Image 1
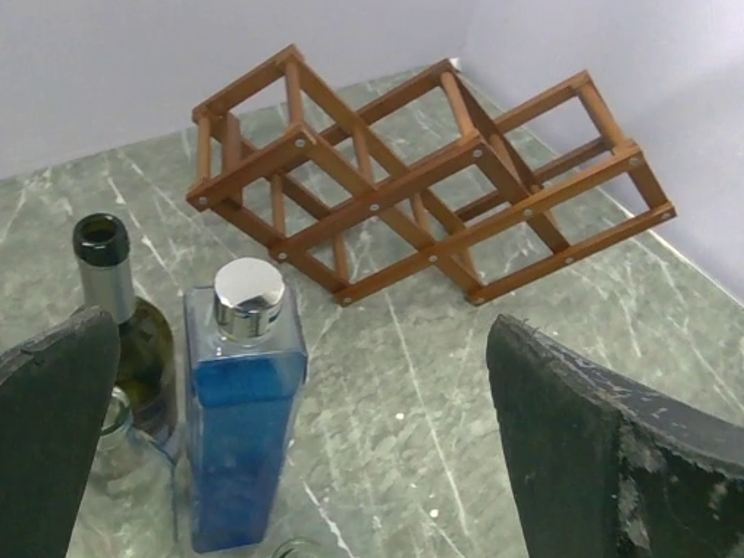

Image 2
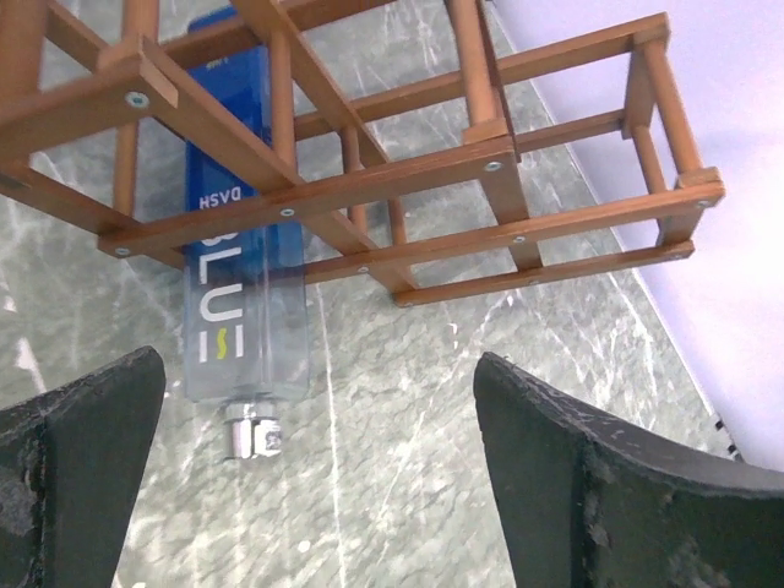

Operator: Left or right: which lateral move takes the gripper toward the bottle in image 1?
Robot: left
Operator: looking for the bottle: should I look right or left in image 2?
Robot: left
